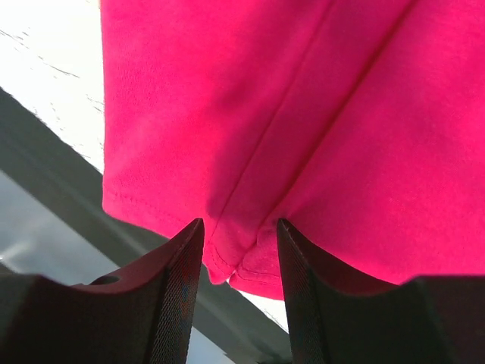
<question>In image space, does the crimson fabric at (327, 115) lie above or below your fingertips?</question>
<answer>The crimson fabric at (327, 115) appears above the fingertips in the photo.</answer>
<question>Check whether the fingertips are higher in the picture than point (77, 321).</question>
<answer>Yes.</answer>
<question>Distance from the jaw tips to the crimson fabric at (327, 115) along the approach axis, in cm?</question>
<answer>0.6 cm from the fingertips.</answer>
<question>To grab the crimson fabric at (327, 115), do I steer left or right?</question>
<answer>Easy: right.</answer>
